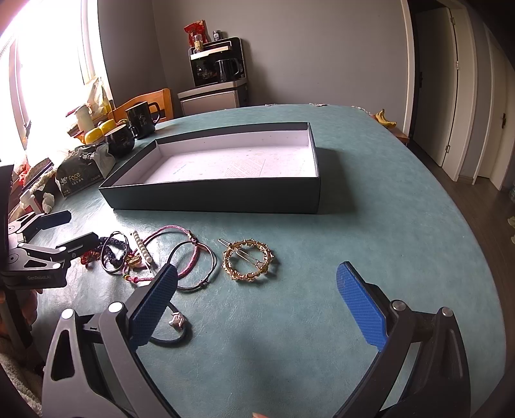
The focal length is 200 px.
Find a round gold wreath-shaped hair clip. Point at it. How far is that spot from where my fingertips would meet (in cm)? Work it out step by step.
Where the fingertips would meet: at (256, 265), depth ≈ 12.9 cm
Round gold wreath-shaped hair clip: at (233, 247), depth ≈ 16.7 cm
Forward = object depth - fingertip depth = 16.7 - 12.9 = 3.8 cm
Right of the fingertips ≈ -1.9 cm
Down from the fingertips ≈ -0.5 cm
Total distance = √(forward² + right² + down²) = √(3.8² + (-1.9)² + (-0.5)²) = 4.3 cm
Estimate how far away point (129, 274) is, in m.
0.158
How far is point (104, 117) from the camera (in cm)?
78.1
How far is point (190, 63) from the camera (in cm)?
114.2
